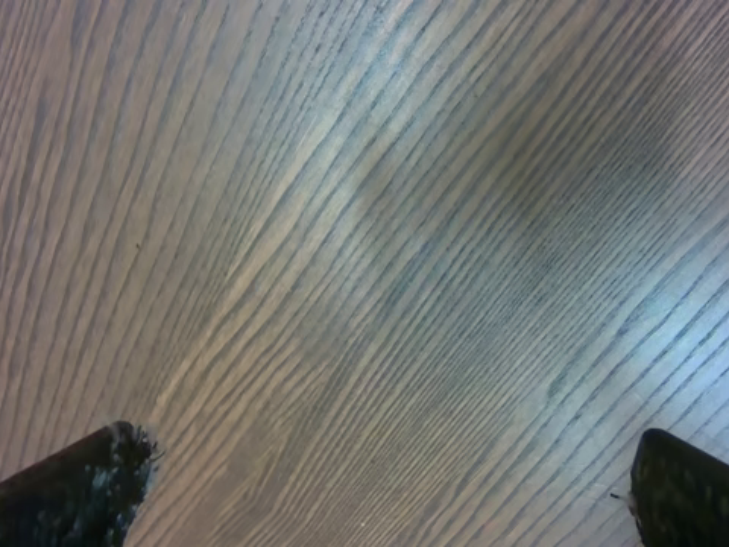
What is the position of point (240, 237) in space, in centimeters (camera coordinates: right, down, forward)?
(-6.2, -1.8, 25.3)

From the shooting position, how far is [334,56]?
21.6 centimetres

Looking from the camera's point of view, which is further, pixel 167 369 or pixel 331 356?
pixel 167 369

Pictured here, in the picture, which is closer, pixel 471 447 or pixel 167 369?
pixel 471 447

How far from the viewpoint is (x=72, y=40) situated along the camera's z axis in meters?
0.236

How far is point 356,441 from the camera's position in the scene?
281mm

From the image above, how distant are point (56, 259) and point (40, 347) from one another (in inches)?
2.38

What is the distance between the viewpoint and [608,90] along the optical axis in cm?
19.9

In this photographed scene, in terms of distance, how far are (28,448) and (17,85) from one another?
0.736 feet

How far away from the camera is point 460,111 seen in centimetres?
21.3

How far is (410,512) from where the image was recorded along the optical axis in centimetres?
29.0

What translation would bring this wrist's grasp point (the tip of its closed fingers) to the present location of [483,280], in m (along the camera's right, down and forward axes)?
(0.052, -0.031, 0.141)

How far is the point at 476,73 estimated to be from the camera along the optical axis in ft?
0.680

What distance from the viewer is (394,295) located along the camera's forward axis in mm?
247

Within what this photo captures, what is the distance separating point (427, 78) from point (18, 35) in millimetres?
193

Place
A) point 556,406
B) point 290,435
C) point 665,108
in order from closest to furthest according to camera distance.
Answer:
point 665,108 → point 556,406 → point 290,435

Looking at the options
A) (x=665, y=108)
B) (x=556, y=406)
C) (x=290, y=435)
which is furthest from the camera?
(x=290, y=435)

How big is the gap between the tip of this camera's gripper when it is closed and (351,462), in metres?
0.206

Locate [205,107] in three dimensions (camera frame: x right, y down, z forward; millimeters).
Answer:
(-74, -78, 234)

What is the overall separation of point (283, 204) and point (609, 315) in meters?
0.167

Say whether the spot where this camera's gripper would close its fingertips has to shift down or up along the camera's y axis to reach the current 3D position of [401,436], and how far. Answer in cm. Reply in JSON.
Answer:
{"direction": "down", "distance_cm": 5.6}

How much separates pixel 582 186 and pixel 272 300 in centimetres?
16.1

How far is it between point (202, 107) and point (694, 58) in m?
0.214

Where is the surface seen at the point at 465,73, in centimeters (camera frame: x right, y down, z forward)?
(4.3, -8.6, 20.8)

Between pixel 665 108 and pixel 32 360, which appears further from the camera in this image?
pixel 32 360

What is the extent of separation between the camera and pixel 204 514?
1.052 feet

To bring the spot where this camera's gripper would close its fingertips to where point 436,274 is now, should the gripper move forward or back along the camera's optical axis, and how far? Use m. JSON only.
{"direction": "forward", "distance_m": 0.145}
